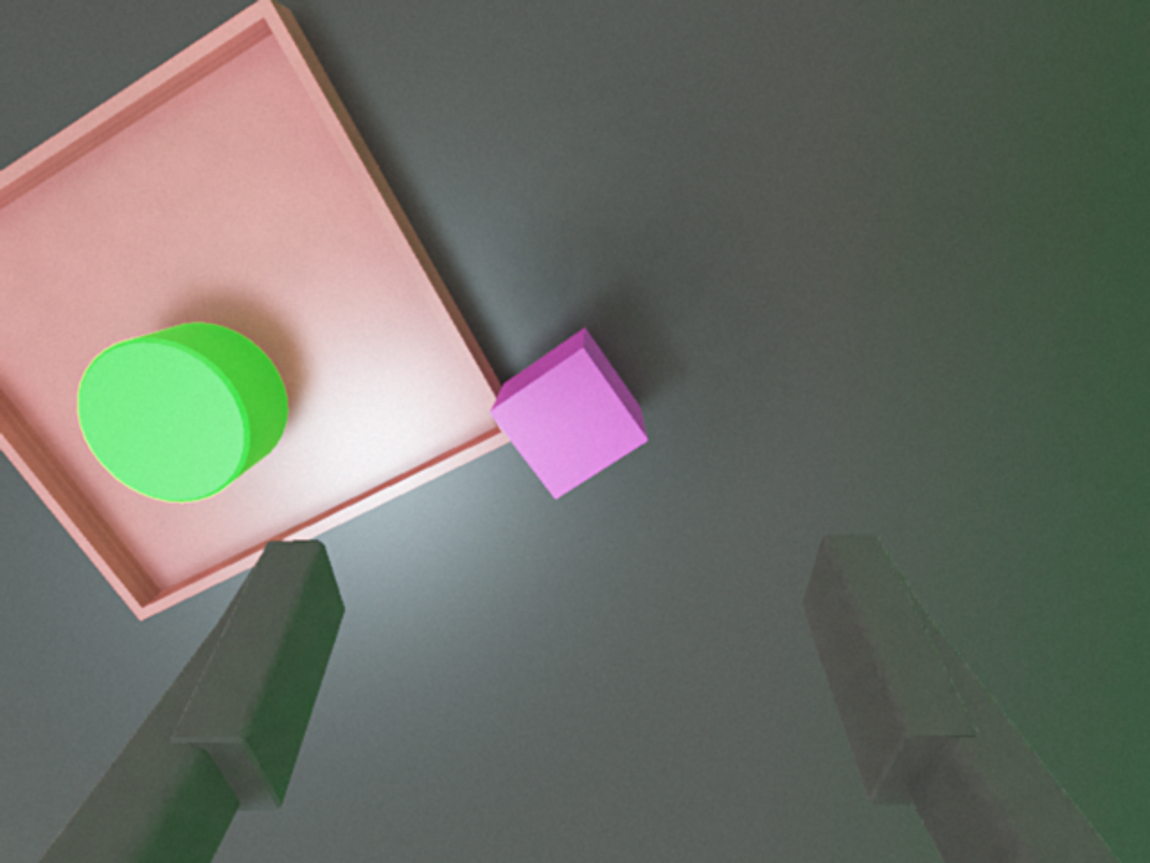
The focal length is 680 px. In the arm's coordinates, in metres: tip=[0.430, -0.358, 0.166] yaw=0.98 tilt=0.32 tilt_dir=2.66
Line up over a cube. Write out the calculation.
Cube: pixel (570, 414)
Spot straight below the gripper: (582, 443)
Error right in the image ≈ -0.003 m
Error up in the image ≈ 0.009 m
Image right, in the arm's axes = (cos(yaw), sin(yaw)) = (cos(0.98), sin(0.98)) = (0.557, 0.830)
Image up, in the arm's axes = (-sin(yaw), cos(yaw)) = (-0.830, 0.557)
Move = error right * image right + error up * image up = -0.003 * (0.557, 0.830) + 0.009 * (-0.830, 0.557) = (-0.009, 0.003) m
Goal = tip + move = (0.430, -0.358) + (-0.009, 0.003) = (0.421, -0.355) m
Length of the move = sqrt((-0.009)^2 + 0.003^2) = 0.009 m
Lined up already (within 0.02 m)? 0.009 < 0.02, so yes
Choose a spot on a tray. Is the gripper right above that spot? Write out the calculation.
Tray: pixel (252, 258)
Spot straight below the gripper: (582, 443)
Error right in the image ≈ -0.102 m
Error up in the image ≈ 0.050 m
Image right, in the arm's axes = (cos(yaw), sin(yaw)) = (cos(0.98), sin(0.98)) = (0.557, 0.830)
Image up, in the arm's axes = (-sin(yaw), cos(yaw)) = (-0.830, 0.557)
Move = error right * image right + error up * image up = -0.102 * (0.557, 0.830) + 0.050 * (-0.830, 0.557) = (-0.098, -0.057) m
Goal = tip + move = (0.430, -0.358) + (-0.098, -0.057) = (0.332, -0.415) m
Length of the move = sqrt((-0.098)^2 + (-0.057)^2) = 0.113 m
Lined up (within 0.02 m)? 0.113 >= 0.02, so no
